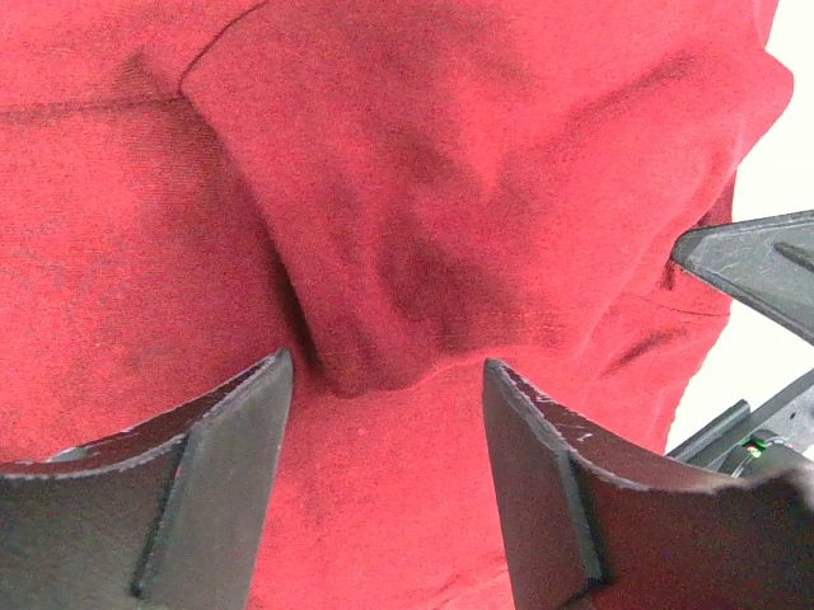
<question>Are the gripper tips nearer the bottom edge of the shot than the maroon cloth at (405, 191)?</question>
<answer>yes</answer>
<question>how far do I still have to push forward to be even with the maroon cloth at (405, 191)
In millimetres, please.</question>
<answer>40 millimetres</answer>
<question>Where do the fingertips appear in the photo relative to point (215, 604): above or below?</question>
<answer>above</answer>
